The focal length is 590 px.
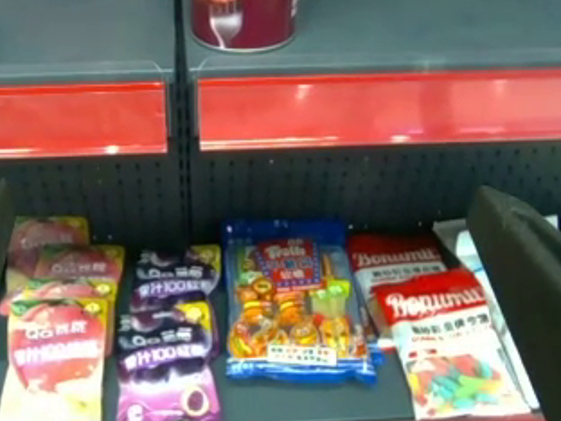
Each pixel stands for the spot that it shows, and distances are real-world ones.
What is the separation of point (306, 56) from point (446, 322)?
44.2 centimetres

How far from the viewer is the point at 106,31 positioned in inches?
14.01

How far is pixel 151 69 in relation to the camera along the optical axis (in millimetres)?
314

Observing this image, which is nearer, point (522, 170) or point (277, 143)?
point (277, 143)

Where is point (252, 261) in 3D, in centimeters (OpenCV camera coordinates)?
(-3.6, 6.5, 72.4)

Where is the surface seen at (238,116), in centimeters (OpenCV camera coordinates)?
(-2.4, -5.2, 32.7)

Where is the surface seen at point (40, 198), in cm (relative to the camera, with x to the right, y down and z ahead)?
(-30.8, -1.5, 71.5)

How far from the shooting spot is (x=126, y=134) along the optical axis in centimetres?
32.0

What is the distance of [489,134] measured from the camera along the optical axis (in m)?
0.356

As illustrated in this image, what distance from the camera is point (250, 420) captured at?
603 millimetres

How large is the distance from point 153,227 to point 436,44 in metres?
0.513

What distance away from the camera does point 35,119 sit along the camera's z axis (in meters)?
0.309

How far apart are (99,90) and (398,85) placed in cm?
16.4

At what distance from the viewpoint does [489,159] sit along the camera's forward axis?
79.7cm

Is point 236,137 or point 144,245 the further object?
point 144,245

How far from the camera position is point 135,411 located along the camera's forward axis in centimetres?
58.6

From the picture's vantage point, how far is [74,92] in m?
0.308

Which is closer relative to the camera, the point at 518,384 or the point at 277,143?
the point at 277,143

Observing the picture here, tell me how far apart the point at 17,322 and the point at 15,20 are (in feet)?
1.258

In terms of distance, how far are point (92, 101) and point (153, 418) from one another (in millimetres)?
387

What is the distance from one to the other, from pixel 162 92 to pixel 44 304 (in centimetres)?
42.9
